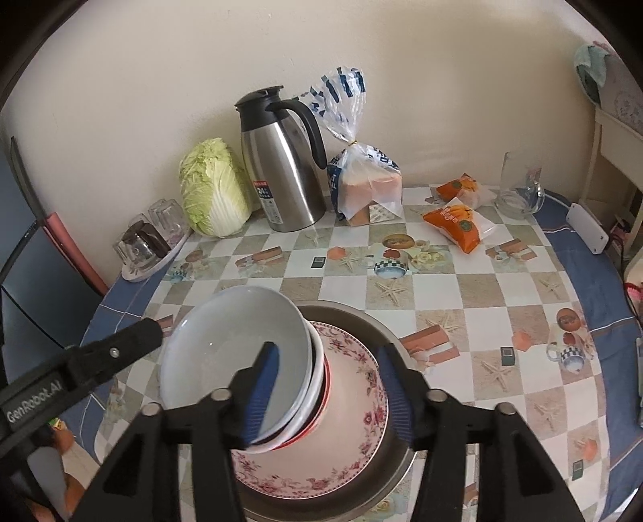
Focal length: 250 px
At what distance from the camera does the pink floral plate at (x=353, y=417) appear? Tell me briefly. Maybe 20cm.
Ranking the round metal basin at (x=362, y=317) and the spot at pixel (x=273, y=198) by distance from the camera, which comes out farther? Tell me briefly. The spot at pixel (x=273, y=198) sits farther back.
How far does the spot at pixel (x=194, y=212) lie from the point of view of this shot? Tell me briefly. It's roughly 43cm from the lens.
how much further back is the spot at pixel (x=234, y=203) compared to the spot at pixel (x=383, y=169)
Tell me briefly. That's about 9cm.
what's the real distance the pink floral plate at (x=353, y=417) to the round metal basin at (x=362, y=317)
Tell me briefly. Around 10cm, point to point.
